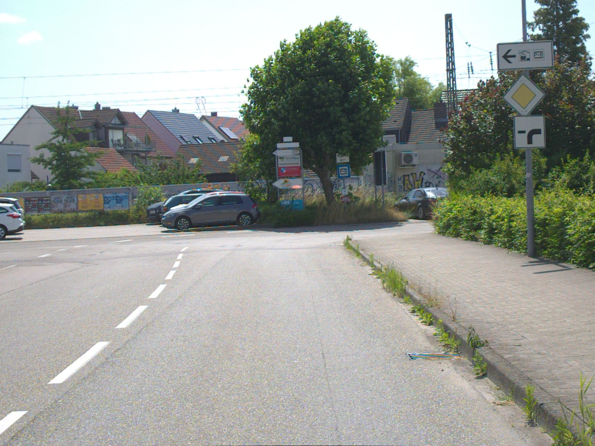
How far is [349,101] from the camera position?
180 feet

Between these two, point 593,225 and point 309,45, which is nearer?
point 593,225

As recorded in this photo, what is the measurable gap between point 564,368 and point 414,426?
1842 millimetres

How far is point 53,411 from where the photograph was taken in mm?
9126

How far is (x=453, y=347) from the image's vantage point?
1255 cm

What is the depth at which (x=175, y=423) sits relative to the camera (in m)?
8.56

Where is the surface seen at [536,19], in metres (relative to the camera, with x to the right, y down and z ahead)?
(7.83, -6.63, 41.78)

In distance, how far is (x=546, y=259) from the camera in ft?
71.8

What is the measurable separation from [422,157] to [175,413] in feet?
180

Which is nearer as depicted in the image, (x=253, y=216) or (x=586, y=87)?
(x=586, y=87)

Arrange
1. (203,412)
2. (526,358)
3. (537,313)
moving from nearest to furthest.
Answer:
1. (203,412)
2. (526,358)
3. (537,313)

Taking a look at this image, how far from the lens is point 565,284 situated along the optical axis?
55.5 feet

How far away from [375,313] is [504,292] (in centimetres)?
178

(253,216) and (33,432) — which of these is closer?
(33,432)

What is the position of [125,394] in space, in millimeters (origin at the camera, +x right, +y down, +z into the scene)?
(-1336, 1324, 9912)

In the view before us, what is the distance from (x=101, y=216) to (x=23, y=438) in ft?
182

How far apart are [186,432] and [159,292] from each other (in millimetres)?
12222

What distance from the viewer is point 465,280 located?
62.8 ft

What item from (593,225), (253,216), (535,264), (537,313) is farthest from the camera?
(253,216)

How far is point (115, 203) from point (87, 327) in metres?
48.3

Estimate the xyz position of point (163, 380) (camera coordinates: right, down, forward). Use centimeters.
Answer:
(-112, 131, 1069)

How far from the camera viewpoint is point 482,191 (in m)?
35.0

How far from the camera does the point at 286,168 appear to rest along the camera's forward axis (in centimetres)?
5748
